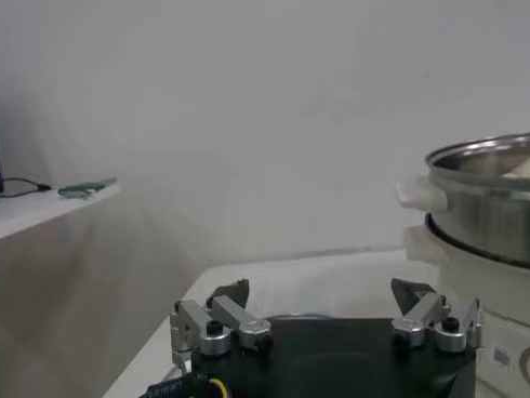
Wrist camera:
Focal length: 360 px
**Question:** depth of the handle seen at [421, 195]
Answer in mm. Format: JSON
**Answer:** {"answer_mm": 354}

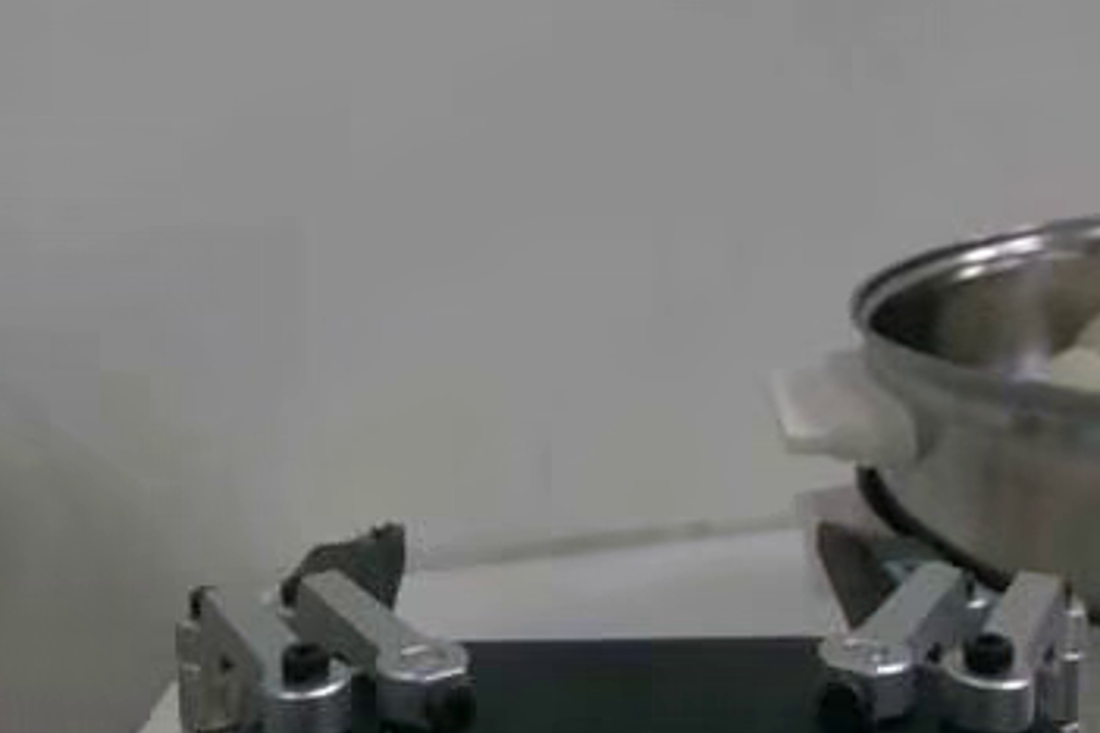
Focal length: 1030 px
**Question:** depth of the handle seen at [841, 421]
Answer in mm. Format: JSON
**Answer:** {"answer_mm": 367}

